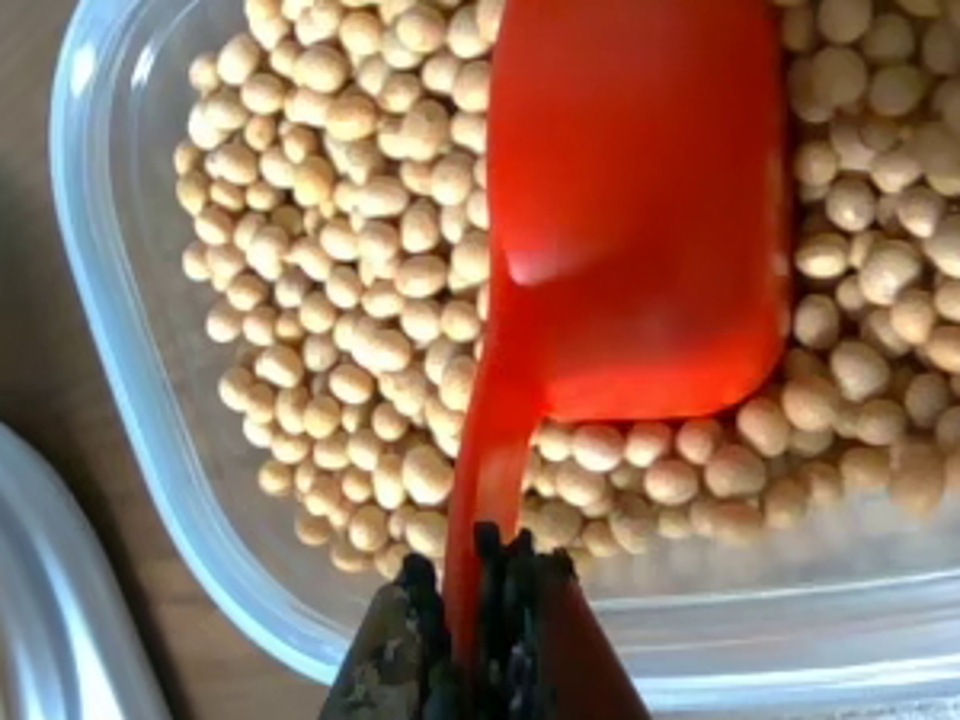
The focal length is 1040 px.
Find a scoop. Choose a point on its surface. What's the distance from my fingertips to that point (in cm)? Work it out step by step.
Where the fingertips would meet: at (441, 663), depth ≈ 9.5 cm
Scoop: at (635, 334), depth ≈ 11.5 cm
Ahead = object depth − fingertip depth = 11.5 − 9.5 = 2.0 cm
Right of the fingertips ≈ 2.1 cm
Down from the fingertips ≈ -2.9 cm
Total distance = √(ahead² + right² + down²) = √(2.0² + 2.1² + (-2.9)²) = 4.1 cm
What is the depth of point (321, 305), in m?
0.157
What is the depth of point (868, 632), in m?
0.112
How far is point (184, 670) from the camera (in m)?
0.304
